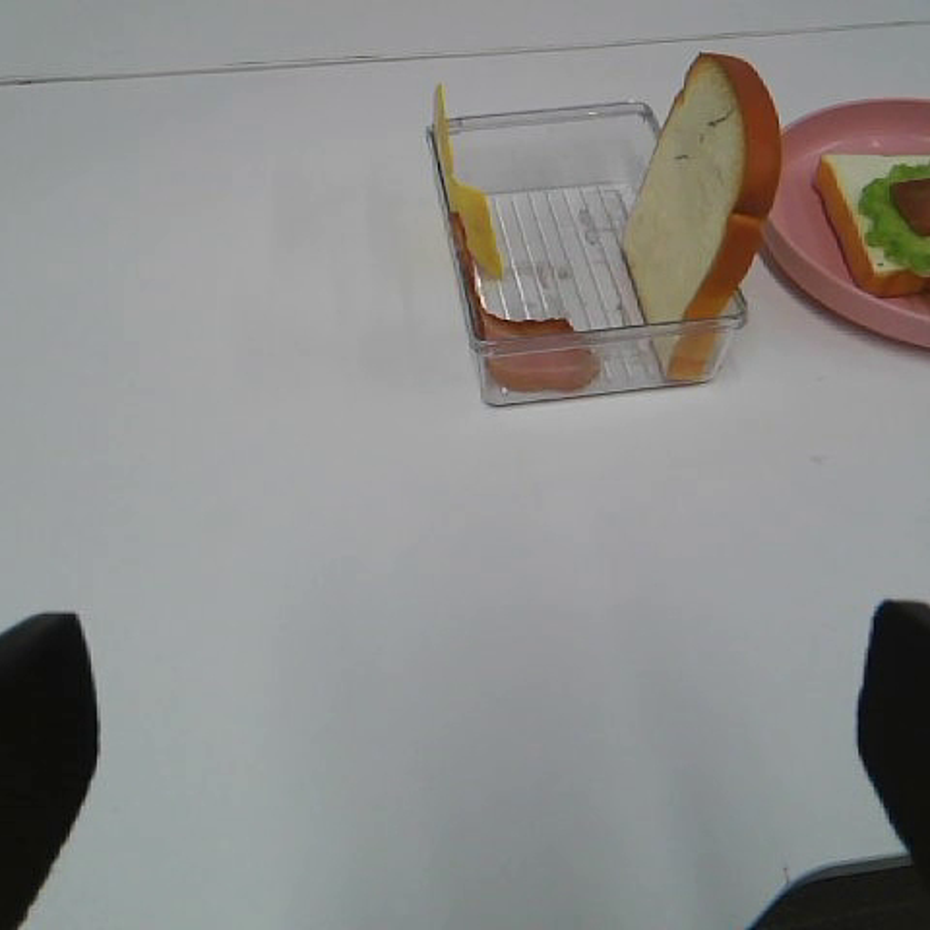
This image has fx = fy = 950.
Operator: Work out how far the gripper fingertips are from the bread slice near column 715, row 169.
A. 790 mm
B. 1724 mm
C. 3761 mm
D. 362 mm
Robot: D
